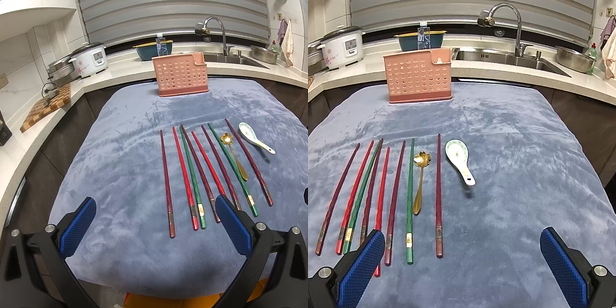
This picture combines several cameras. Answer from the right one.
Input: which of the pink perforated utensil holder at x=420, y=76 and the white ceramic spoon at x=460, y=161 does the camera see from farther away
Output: Of the pink perforated utensil holder at x=420, y=76 and the white ceramic spoon at x=460, y=161, the camera is farther from the pink perforated utensil holder.
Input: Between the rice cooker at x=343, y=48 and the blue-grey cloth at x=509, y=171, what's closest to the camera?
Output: The nearer to the camera, of the rice cooker at x=343, y=48 and the blue-grey cloth at x=509, y=171, is the blue-grey cloth.
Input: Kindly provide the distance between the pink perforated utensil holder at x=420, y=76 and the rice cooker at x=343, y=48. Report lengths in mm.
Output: Straight-line distance, the pink perforated utensil holder at x=420, y=76 to the rice cooker at x=343, y=48: 681 mm.
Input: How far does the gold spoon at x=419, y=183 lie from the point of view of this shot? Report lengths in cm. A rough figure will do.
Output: The estimated depth of the gold spoon at x=419, y=183 from the camera is 29 cm.
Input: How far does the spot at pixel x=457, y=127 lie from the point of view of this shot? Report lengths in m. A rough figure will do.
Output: The spot at pixel x=457, y=127 has a depth from the camera of 0.40 m.
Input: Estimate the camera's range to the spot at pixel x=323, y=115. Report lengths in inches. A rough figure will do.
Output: Seen from the camera, the spot at pixel x=323, y=115 lies at a depth of 28 in.
